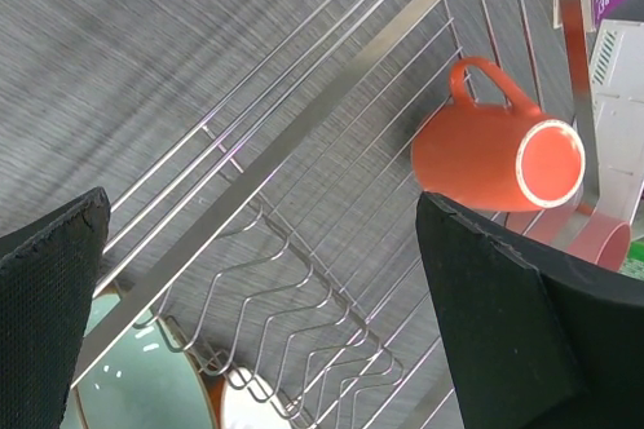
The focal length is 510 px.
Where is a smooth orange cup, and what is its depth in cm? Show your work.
Position in the image: (492, 156)
Edges: (436, 114), (577, 189)
Apparent size = sqrt((577 - 436)^2 + (189 - 114)^2) = 160 px
Actual size: about 11.2 cm
Depth = focal length * actual size / apparent size = 510 * 11.2 / 160 = 35.7 cm
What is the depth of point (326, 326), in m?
0.44
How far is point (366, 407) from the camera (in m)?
0.52
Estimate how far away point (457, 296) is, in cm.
12.0
